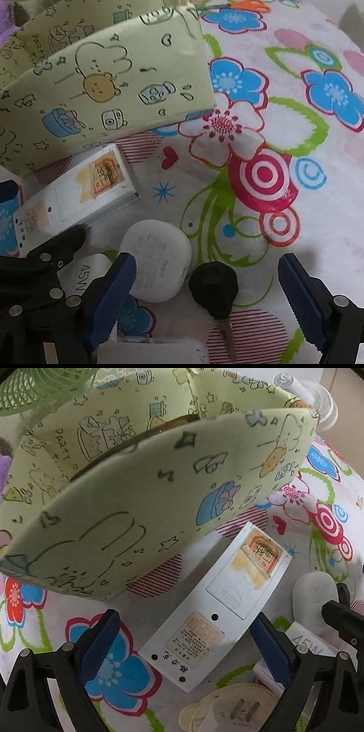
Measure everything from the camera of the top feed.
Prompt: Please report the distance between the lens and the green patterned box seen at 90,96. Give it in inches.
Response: Estimated at 4.9 inches.

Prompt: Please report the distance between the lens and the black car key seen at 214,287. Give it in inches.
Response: Estimated at 5.0 inches.

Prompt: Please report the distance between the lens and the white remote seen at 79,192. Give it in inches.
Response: Estimated at 5.9 inches.

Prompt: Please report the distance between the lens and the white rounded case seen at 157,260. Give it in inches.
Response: Estimated at 5.0 inches.

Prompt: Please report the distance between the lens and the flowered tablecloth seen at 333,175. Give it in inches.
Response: Estimated at 5.7 inches.

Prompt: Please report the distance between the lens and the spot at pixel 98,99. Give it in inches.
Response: Estimated at 5.0 inches.

